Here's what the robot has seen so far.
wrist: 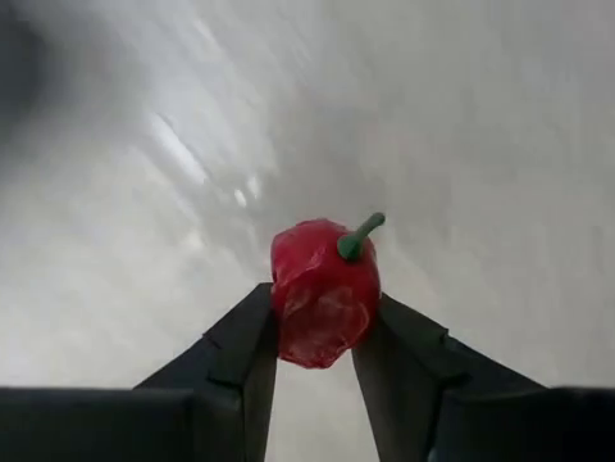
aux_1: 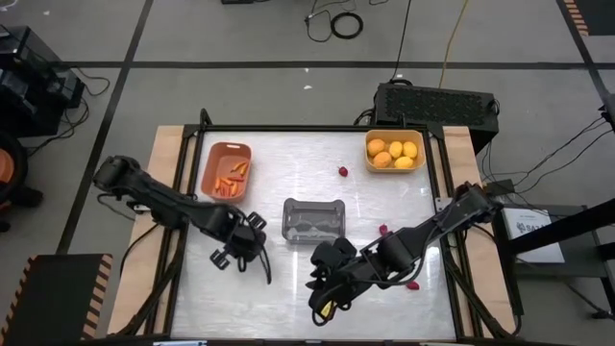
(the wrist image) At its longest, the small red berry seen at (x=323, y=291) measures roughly 0.03 meters.
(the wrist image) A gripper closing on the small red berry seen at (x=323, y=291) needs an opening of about 0.02 meters.
